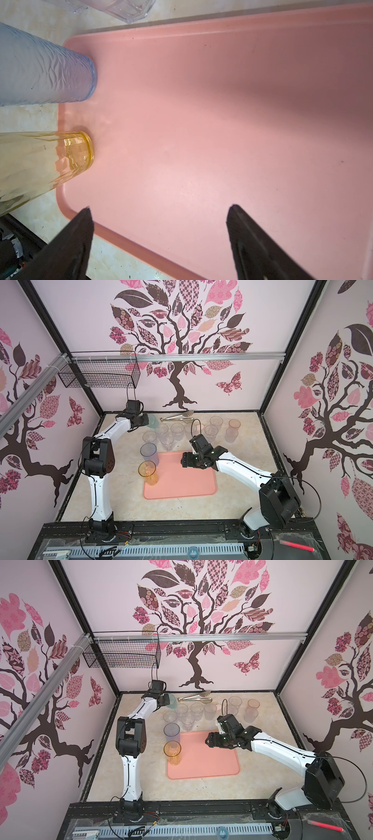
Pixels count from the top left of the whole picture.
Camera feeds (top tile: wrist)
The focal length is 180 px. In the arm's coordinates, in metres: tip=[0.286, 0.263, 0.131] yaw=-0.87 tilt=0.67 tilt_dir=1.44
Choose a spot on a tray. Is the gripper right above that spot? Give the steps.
Tray: at (243, 127)
Spot straight below the gripper: (208, 163)
Gap right in the picture ≈ 0.035 m
Gap up in the picture ≈ 0.038 m
Picture right, in the arm's axes = (cos(yaw), sin(yaw)) = (cos(-0.87), sin(-0.87)) = (0.645, -0.764)
Picture up, in the arm's axes = (-sin(yaw), cos(yaw)) = (0.764, 0.645)
Move = gap right × picture right + gap up × picture up = 0.035 × (0.645, -0.764) + 0.038 × (0.764, 0.645) = (0.052, -0.002) m
Target = tip + move = (0.286, 0.263) + (0.052, -0.002) = (0.338, 0.261) m
Distance to move = √(0.052² + (-0.002)²) = 0.052 m
Lined up (within 0.02 m)? 0.052 ≥ 0.02, so no
